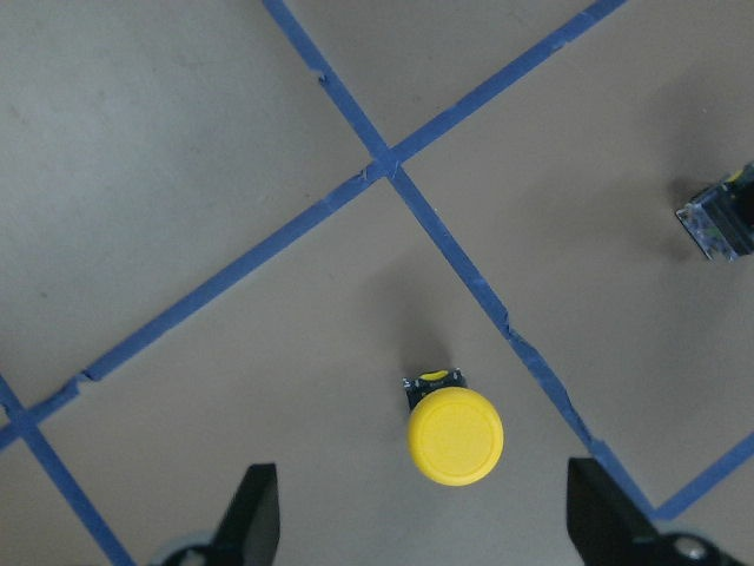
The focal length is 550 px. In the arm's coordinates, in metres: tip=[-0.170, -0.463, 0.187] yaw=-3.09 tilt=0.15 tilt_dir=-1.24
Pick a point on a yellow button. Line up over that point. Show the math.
Yellow button: at (456, 433)
Where the gripper would land: (414, 411)
Error right in the image ≈ 0.020 m
Error up in the image ≈ -0.010 m
Image right, in the arm's axes = (cos(yaw), sin(yaw)) = (cos(-3.09), sin(-3.09)) = (-0.999, -0.052)
Image up, in the arm's axes = (-sin(yaw), cos(yaw)) = (0.052, -0.999)
Move = error right × image right + error up × image up = 0.020 × (-0.999, -0.052) + (-0.010) × (0.052, -0.999) = (-0.021, 0.009) m
New position = tip + move = (-0.170, -0.463) + (-0.021, 0.009) = (-0.191, -0.454) m
Length of the move = √((-0.021)² + 0.009²) = 0.023 m
Lined up already (within 0.02 m)? 0.023 ≥ 0.02, so no
